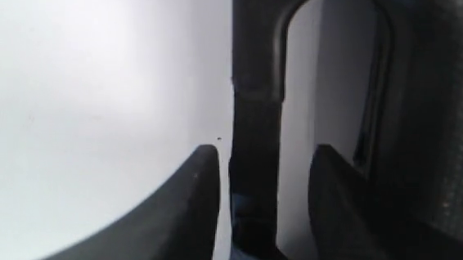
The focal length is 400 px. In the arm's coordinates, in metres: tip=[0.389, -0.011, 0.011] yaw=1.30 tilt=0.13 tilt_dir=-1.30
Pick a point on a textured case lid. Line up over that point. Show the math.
Textured case lid: pixel (459, 29)
Where the gripper would land: (274, 131)
Gap right in the picture ≈ 0.038 m
Gap up in the picture ≈ 0.056 m
Picture right, in the arm's axes = (cos(yaw), sin(yaw)) = (cos(1.30), sin(1.30)) = (0.267, 0.964)
Picture up, in the arm's axes = (-sin(yaw), cos(yaw)) = (-0.964, 0.267)
Move = gap right × picture right + gap up × picture up = 0.038 × (0.267, 0.964) + 0.056 × (-0.964, 0.267) = (-0.044, 0.052) m
New position = tip + move = (0.389, -0.011) + (-0.044, 0.052) = (0.345, 0.041) m
Distance to move = √((-0.044)² + 0.052²) = 0.068 m
Lined up before the move (within 0.02 m)? 0.068 ≥ 0.02, so no
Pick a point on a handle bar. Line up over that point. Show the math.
Handle bar: pixel (254, 70)
Where the gripper would land: (274, 131)
Gap right in the picture ≈ -0.002 m
Gap up in the picture ≈ 0.040 m
Picture right, in the arm's axes = (cos(yaw), sin(yaw)) = (cos(1.30), sin(1.30)) = (0.267, 0.964)
Picture up, in the arm's axes = (-sin(yaw), cos(yaw)) = (-0.964, 0.267)
Move = gap right × picture right + gap up × picture up = -0.002 × (0.267, 0.964) + 0.040 × (-0.964, 0.267) = (-0.039, 0.009) m
New position = tip + move = (0.389, -0.011) + (-0.039, 0.009) = (0.350, -0.002) m
Distance to move = √((-0.039)² + 0.009²) = 0.040 m
Lined up before the move (within 0.02 m)? 0.040 ≥ 0.02, so no
